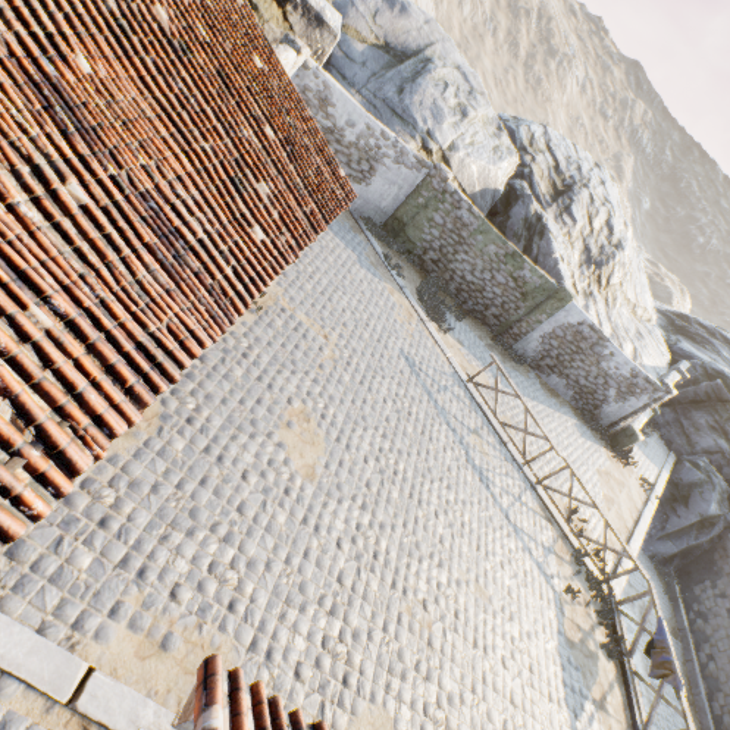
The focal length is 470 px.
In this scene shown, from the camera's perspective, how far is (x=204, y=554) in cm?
669

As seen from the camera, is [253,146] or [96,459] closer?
[96,459]

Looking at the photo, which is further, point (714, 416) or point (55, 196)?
point (714, 416)

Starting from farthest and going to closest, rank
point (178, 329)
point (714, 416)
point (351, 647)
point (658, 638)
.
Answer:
point (714, 416), point (658, 638), point (351, 647), point (178, 329)

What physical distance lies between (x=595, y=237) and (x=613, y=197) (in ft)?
20.3

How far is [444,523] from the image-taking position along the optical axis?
10.2m

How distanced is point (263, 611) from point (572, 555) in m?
9.08

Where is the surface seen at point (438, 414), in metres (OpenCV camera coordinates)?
(1.98, 1.30, 12.60)

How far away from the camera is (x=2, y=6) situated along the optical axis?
3874 millimetres

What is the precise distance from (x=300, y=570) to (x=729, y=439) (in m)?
25.7

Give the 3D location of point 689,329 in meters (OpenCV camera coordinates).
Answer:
(23.60, -2.62, 33.53)

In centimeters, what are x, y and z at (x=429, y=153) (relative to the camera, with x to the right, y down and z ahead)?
(236, -771, 1662)

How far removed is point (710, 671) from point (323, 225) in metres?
23.5

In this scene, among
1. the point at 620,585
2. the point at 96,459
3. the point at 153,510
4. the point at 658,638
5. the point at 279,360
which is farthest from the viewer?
the point at 620,585

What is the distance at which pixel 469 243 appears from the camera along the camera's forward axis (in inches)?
664

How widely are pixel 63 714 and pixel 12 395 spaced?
3.84m

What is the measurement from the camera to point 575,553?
12803mm

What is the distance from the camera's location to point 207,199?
5.37m

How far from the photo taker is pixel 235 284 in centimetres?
530

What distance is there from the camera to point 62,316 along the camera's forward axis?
3532 millimetres

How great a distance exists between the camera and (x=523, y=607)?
1028cm

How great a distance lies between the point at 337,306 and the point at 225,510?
6.65 metres

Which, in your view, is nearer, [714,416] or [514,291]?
[514,291]
